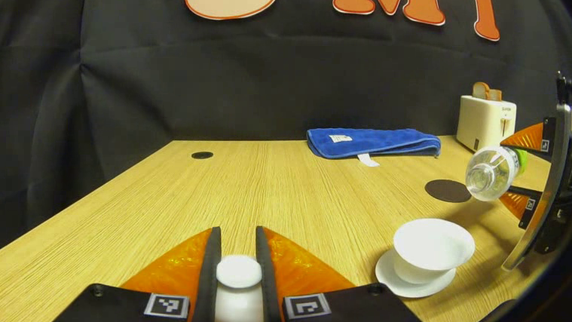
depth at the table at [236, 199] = 381 mm.
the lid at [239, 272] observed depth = 104 mm.
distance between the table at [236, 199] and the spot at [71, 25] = 684 mm.
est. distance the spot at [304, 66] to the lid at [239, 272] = 612 mm.
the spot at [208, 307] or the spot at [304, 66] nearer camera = The spot at [208, 307].
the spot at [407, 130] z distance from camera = 646 mm.
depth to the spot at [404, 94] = 613 mm.
